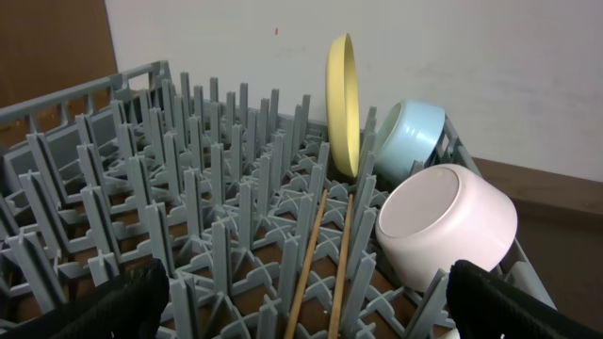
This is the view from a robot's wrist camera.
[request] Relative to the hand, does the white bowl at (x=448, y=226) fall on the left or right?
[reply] right
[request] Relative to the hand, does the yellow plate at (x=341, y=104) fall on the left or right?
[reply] right
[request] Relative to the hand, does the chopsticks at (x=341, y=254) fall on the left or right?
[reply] right
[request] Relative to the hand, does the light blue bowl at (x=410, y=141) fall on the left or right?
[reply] right
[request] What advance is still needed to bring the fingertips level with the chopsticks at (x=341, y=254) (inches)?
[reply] 6 inches
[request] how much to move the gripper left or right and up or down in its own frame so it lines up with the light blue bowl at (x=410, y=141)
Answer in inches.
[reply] right 5 inches, down 2 inches
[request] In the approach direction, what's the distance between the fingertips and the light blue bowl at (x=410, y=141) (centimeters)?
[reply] 26 centimeters
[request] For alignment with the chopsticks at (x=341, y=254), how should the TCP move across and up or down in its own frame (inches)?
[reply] right 1 inch, down 5 inches
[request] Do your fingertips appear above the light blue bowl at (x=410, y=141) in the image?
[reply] no
